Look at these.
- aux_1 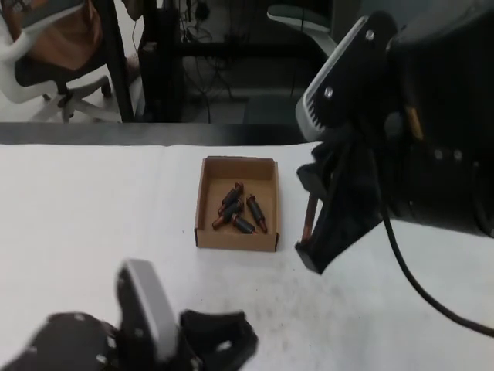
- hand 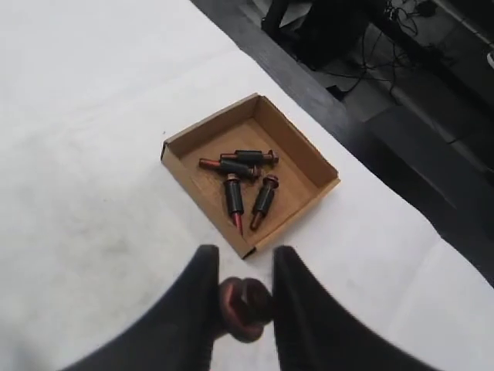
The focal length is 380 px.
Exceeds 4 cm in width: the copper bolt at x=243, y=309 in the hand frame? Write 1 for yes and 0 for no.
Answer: 0
